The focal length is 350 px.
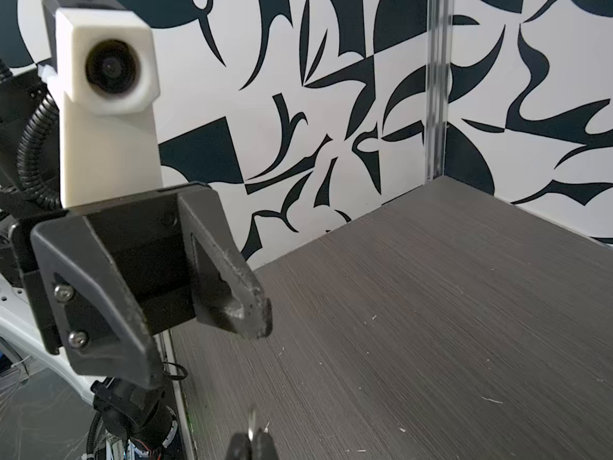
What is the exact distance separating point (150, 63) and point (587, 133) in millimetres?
722

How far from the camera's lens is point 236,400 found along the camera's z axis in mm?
512

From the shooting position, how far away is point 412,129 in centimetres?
89.1

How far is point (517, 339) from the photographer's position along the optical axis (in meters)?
0.54

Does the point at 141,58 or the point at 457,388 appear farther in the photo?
the point at 457,388

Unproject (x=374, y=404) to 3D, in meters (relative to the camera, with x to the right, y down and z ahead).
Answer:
(0.087, 0.223, 0.485)

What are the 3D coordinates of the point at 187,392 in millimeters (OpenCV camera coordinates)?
(-197, 248, 534)

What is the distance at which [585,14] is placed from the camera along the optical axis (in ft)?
1.97

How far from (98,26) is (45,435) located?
641 millimetres

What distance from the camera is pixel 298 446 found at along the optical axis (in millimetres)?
452

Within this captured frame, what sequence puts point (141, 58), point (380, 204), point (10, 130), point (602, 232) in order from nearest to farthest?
point (141, 58) < point (10, 130) < point (602, 232) < point (380, 204)

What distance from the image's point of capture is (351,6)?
2.289 ft

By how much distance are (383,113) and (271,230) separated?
35.1 centimetres

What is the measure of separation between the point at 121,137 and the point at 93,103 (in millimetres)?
20

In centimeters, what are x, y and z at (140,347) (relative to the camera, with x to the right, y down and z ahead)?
(-5.2, 3.4, 10.1)

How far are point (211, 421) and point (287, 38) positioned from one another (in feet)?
2.05

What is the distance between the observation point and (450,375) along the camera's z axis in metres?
0.51

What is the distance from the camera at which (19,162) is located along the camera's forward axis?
0.582ft

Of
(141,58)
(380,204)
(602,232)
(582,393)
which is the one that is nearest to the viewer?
(141,58)

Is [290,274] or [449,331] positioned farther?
[290,274]

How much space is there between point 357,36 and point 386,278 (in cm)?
44.2

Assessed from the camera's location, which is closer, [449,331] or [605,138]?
[449,331]

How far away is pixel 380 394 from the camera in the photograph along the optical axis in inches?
19.47
